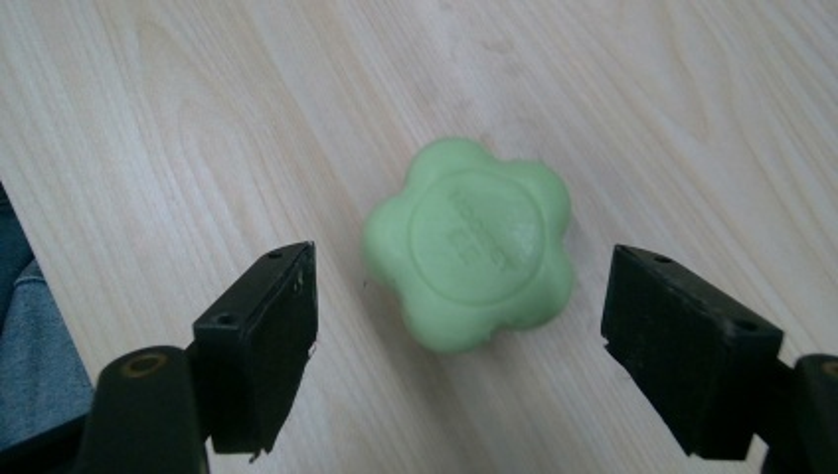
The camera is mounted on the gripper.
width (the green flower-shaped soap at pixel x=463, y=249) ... 5.6cm
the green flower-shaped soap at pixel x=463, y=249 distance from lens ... 12.0cm
